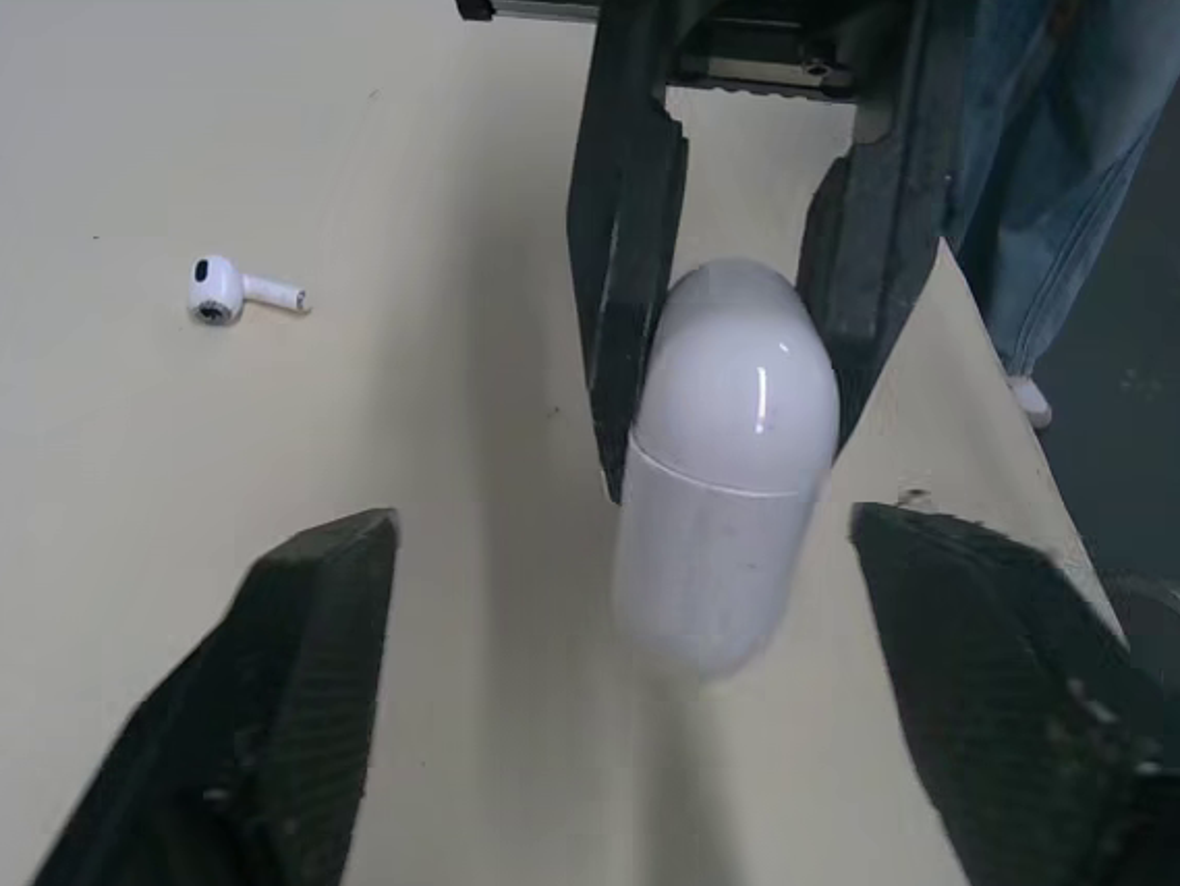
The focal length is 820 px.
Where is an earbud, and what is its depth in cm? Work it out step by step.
Position in the image: (218, 291)
Opposite edges: (189, 290), (303, 290)
Apparent size = 303 - 189 = 114 px
Physical size: about 2.7 cm
Distance from the camera = focal length * physical size / apparent size = 820 * 2.7 / 114 = 19.4 cm
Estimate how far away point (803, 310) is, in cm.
9.7
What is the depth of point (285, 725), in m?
0.065
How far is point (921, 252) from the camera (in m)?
0.095
